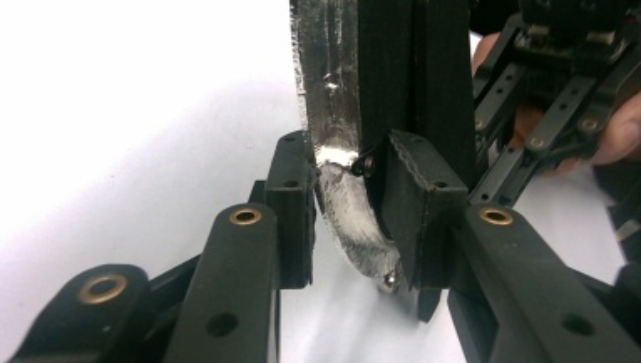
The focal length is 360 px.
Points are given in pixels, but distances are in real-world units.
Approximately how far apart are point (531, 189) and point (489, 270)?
0.227 metres

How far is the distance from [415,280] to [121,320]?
0.061 m

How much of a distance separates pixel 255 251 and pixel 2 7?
0.916 ft

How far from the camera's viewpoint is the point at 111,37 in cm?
24.0

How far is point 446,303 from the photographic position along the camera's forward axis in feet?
0.559

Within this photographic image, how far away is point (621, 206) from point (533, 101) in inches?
4.66

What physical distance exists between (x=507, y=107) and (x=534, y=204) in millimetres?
88

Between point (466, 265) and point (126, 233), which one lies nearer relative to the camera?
point (466, 265)

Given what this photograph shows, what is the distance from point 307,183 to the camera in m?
0.085

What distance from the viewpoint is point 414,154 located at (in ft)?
0.305

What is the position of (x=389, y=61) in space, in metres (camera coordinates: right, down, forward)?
(0.018, -0.032, 0.097)

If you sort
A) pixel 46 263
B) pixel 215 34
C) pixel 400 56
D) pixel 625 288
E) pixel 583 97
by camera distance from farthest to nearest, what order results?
1. pixel 215 34
2. pixel 583 97
3. pixel 46 263
4. pixel 400 56
5. pixel 625 288

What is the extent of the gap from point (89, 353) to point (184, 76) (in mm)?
216

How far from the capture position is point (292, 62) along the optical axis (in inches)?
11.21

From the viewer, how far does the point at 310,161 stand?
95 mm

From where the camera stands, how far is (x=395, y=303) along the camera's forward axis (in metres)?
0.163

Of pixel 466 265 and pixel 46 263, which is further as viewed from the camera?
pixel 46 263

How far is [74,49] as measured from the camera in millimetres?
221

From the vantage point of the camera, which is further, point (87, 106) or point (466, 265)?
point (87, 106)

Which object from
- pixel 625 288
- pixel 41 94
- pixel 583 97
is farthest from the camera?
pixel 41 94

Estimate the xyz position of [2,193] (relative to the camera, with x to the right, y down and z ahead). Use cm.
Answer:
(-12.7, 0.5, 14.7)

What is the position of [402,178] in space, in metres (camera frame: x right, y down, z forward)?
(0.020, -0.001, 0.090)

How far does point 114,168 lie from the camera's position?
6.69 inches
